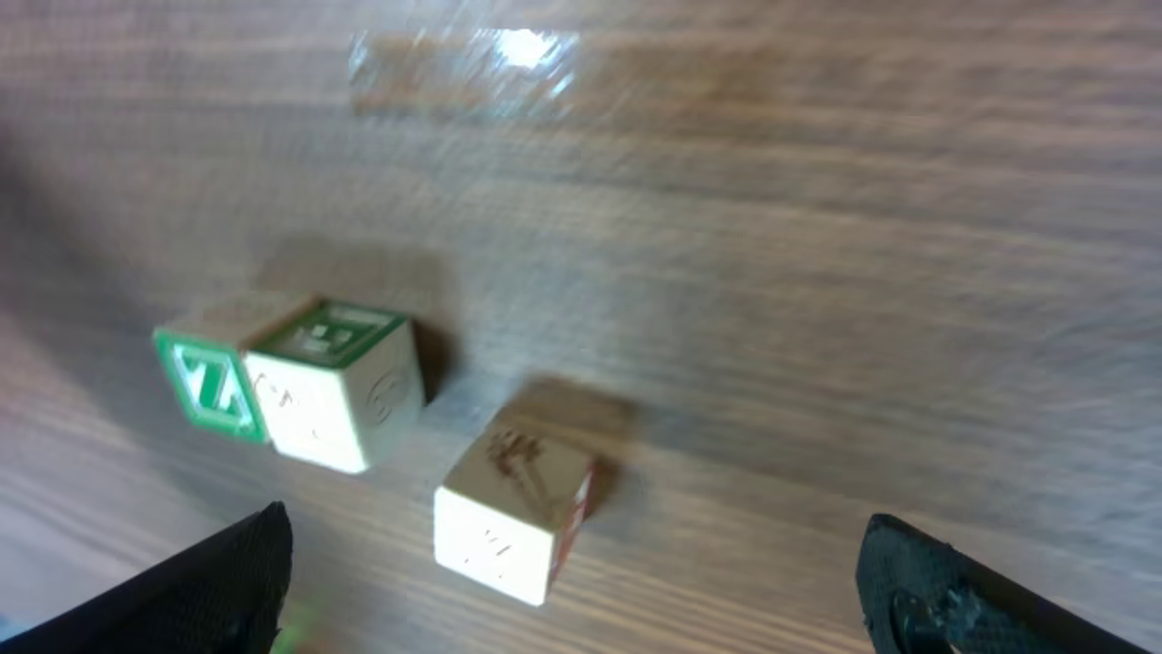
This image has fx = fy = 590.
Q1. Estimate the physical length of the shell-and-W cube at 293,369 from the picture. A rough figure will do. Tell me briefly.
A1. The estimated length of the shell-and-W cube at 293,369 is 3 inches.

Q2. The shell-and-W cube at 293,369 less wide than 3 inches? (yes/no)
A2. yes

